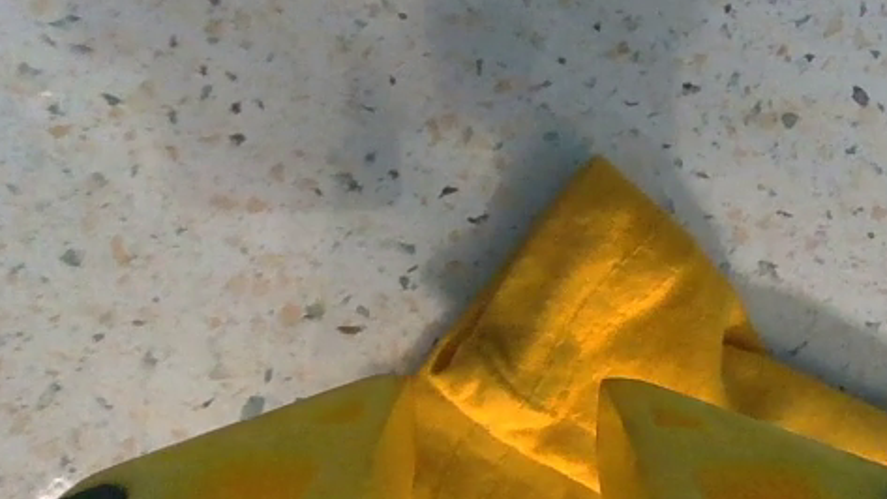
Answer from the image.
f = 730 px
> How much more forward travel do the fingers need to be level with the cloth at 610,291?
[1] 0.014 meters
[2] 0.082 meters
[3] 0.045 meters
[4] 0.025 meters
4
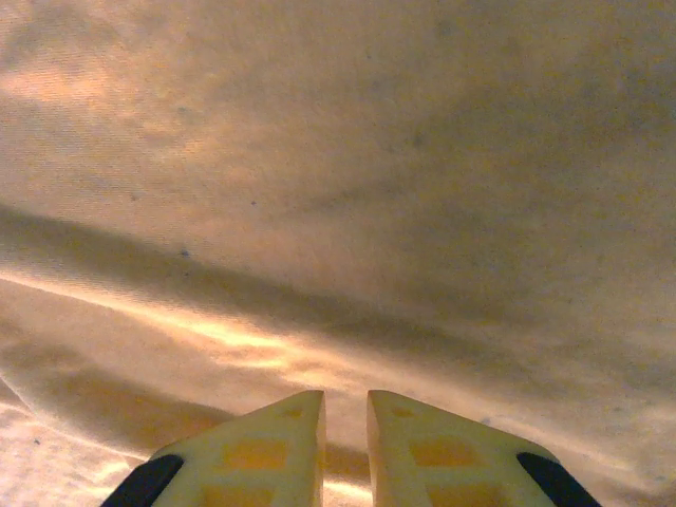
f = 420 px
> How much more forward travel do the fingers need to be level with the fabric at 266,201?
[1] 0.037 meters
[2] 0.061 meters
1
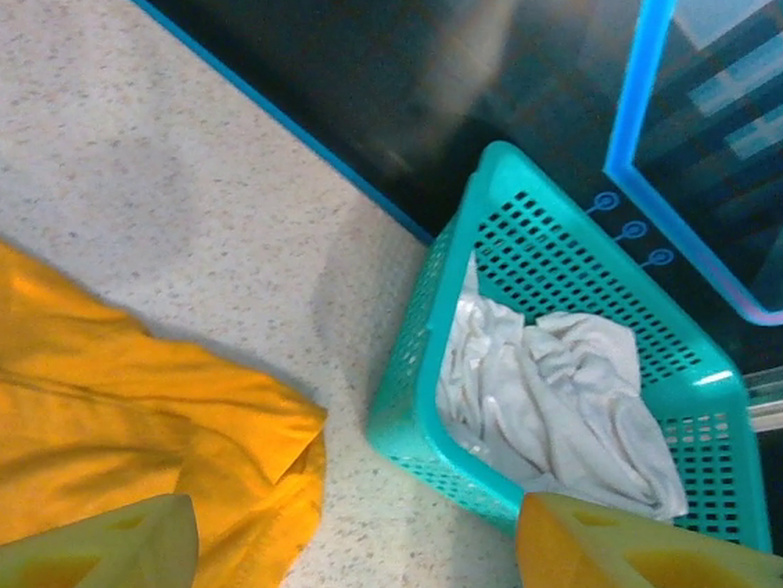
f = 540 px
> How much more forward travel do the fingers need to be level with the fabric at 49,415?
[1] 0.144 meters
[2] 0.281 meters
1
